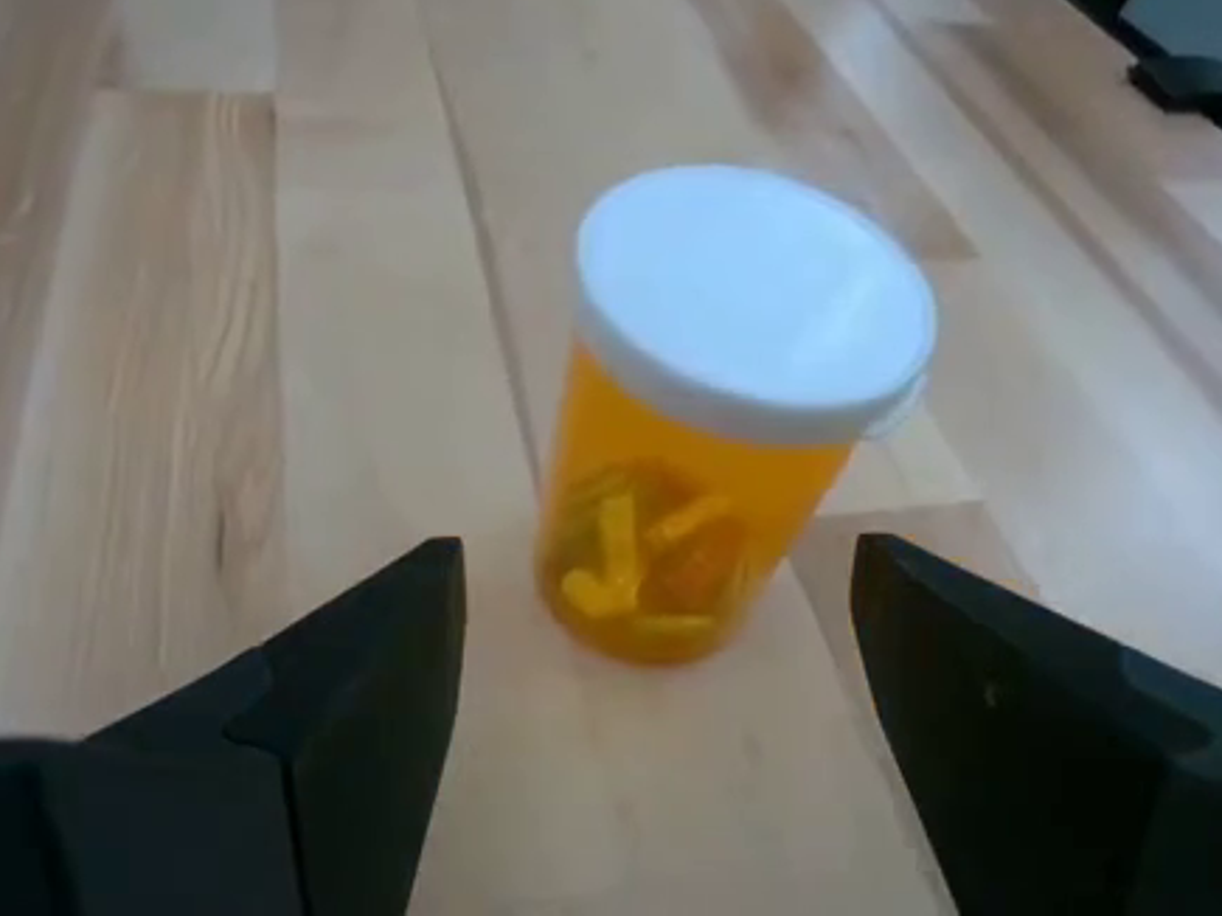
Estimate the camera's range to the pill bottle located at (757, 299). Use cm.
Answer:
10.6 cm
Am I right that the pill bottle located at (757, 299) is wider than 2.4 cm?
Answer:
yes
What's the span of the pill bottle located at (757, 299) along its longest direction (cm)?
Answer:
7.3 cm
